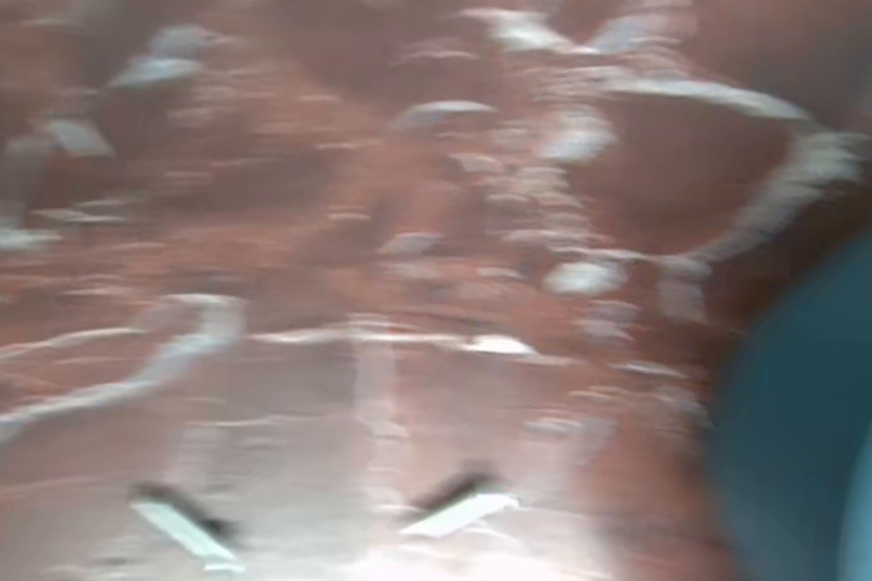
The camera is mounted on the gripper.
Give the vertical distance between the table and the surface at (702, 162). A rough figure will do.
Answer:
About 0.00m.
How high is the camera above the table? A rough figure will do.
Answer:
About 0.18m.
